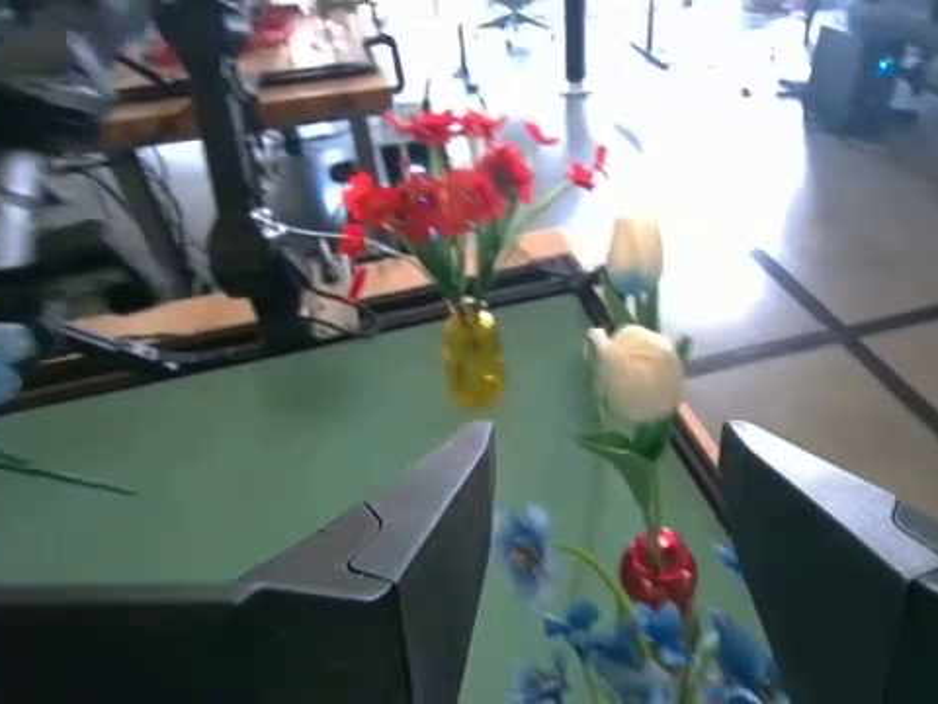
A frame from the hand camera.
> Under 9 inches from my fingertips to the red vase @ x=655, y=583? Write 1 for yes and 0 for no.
0
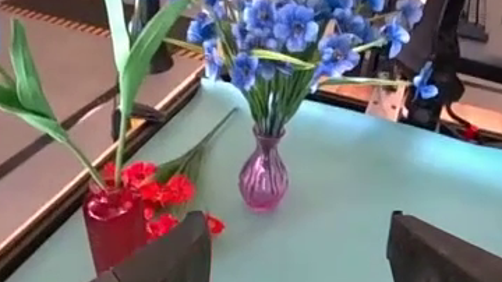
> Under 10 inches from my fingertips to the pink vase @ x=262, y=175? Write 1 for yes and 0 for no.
0
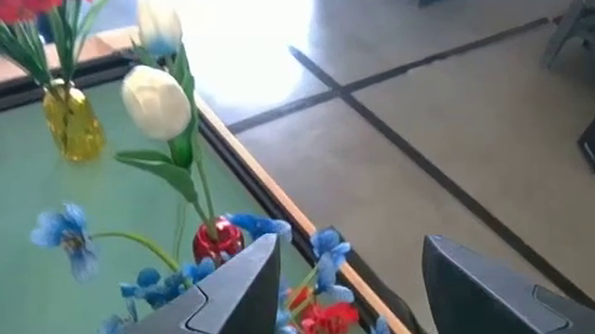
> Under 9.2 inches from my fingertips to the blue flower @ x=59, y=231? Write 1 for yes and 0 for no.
1
